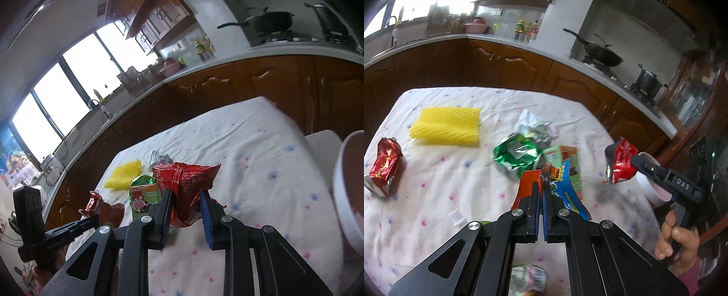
**Question:** Compare the depth of pixel (229, 128) and the crumpled red wrapper seen at (184, 179); which is closer to the camera?
**Answer:** the crumpled red wrapper seen at (184, 179)

**Question:** In terms of distance from the camera, by what margin does pixel (229, 46) exceed pixel (254, 209) in centimetres?
**Answer:** 62.8 cm

**Question:** Depth of pixel (231, 64) from the viewer in centimetres?
**Answer:** 63.5 cm

**Question:** how far pixel (229, 46) from the crumpled red wrapper seen at (184, 179)
Report lengths in centimetres.
**Answer:** 114.2 cm

**Question:** How far off is pixel (227, 65) from whoever took this picture in centimetres?
**Answer:** 65.9 cm

**Question:** Guess how far pixel (294, 213) is from the lens. Report lengths in centimetres.
**Answer:** 12.2 cm

